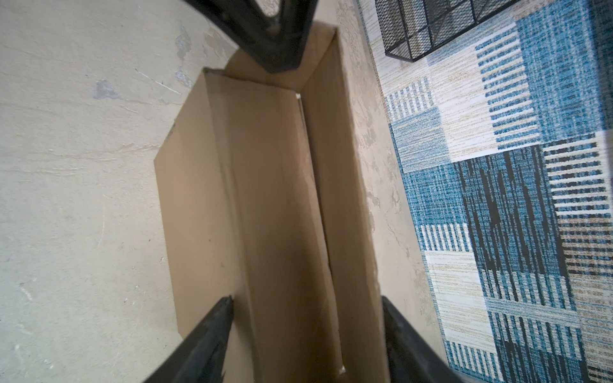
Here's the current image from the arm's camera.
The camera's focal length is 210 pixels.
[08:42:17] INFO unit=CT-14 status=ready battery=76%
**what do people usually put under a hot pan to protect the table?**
a trivet

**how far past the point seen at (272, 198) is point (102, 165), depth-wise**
Point (102, 165) is more remote from the camera than the point seen at (272, 198) by 84 mm.

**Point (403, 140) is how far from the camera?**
Relative to the camera, point (403, 140) sits at a depth of 568 mm.

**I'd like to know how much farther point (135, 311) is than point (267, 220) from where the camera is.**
Along the optical axis, point (135, 311) lies beyond point (267, 220) by 87 mm.

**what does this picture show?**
a close-up of a brown cardboard box among dark gripper fingers, with a patterned blue and white textile off to the side.

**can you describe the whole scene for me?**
a plain brown cardboard box sits on a worn, pale grey surface, with dark gripper parts showing around it at the top and bottom of the view. to the right there's a woven patchwork-style textile in blue, white and dark tones, with part of a black mesh container at the top.

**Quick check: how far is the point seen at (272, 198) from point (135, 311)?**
The point seen at (272, 198) and point (135, 311) are 178 mm apart.

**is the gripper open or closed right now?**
it looks open

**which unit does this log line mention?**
CT-14

